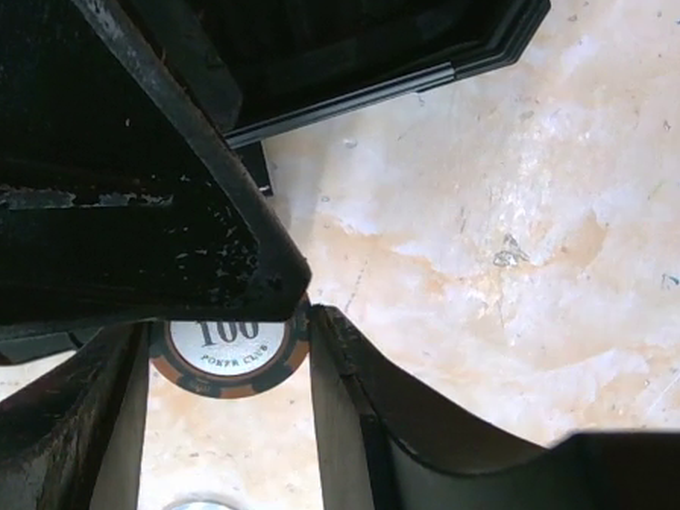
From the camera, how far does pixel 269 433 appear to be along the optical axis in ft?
0.877

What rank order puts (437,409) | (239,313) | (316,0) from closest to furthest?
(437,409) < (239,313) < (316,0)

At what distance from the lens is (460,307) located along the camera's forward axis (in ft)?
0.824

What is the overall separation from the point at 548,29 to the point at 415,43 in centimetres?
6.3

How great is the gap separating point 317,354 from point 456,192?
0.127m

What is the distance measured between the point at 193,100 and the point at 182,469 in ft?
0.727

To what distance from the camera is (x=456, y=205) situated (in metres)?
0.239

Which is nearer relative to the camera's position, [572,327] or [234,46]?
[234,46]

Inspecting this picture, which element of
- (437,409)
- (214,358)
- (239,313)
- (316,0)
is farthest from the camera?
(316,0)

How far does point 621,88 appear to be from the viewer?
22.8 centimetres

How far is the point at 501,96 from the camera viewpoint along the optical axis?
0.228 metres

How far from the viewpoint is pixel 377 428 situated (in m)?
0.081

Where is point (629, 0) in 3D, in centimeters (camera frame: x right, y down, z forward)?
(9.2, -8.2, 21.9)

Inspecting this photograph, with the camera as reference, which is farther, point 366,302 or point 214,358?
point 366,302

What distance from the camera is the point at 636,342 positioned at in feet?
0.840

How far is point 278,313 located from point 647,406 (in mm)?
198

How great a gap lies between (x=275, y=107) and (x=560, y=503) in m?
0.155

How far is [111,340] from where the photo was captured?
111 mm

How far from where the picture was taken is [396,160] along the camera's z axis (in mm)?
234

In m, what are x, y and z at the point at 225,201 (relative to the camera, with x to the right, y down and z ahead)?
(-0.018, -0.008, 0.098)

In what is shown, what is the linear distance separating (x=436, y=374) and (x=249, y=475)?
0.088 meters

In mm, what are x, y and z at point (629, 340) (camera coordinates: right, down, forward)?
(104, 31, 256)
